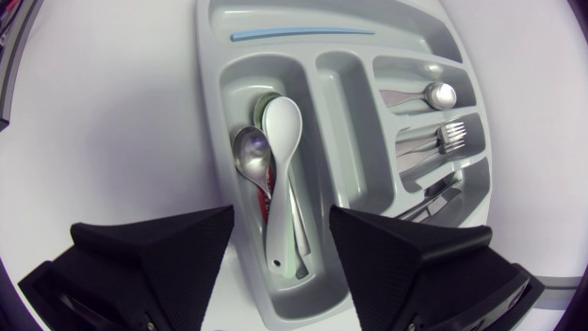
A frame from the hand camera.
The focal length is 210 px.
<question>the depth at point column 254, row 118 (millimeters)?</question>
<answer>151 millimeters</answer>
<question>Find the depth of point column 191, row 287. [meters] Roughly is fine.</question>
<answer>0.07 meters</answer>
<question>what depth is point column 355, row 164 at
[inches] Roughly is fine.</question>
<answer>7 inches</answer>
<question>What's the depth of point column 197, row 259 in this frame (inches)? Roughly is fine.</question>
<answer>3 inches</answer>
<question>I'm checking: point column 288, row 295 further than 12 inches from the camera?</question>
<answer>no</answer>
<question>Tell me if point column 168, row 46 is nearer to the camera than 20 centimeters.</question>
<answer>yes</answer>
